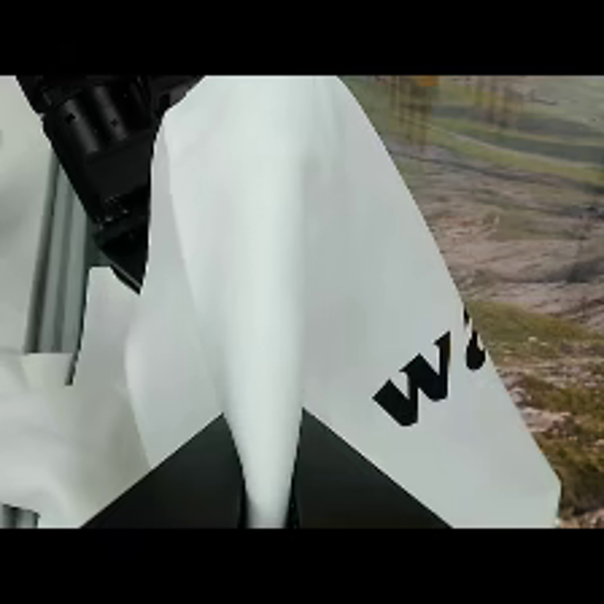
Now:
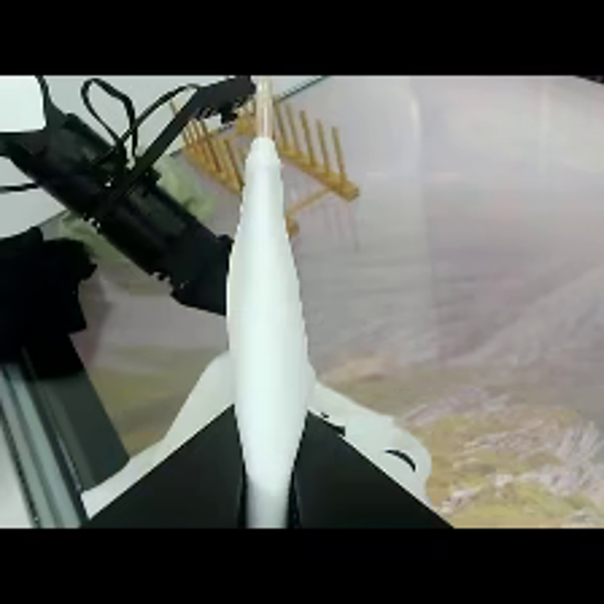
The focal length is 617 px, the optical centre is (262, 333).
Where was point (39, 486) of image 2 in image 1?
[53, 255]
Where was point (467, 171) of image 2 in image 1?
out of view
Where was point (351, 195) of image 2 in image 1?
out of view
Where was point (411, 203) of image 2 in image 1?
out of view
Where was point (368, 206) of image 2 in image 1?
out of view
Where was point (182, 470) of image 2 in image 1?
on the gripper
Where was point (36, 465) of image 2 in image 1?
[59, 234]
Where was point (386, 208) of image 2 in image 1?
out of view
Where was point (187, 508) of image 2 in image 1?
on the gripper
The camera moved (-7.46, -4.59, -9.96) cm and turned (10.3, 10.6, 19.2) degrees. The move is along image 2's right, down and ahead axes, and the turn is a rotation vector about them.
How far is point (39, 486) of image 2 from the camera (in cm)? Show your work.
Same point in image 1: (53, 255)
Lens distortion: small
Corrected for the turn = (53, 255) rotated by (-10.3, -10.6, -19.2) degrees = (-80, 463)
Disparity in x = -80 - 39 = -119 px
Pixels from centre = -80 - 262 = -342 px
Depth = (focal length × move right - pixels from centre × move ahead) / disparity = (617 × (-7.46) - (-342) × (-9.96)) / (-119) = (-4602.82 - 3406.32) / (-119) = -8009.14 / (-119) = 67.3 cm
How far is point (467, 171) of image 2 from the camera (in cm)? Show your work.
Same point in image 1: out of view, so can't triangulate
Depth by eye ≈ 86.0 cm
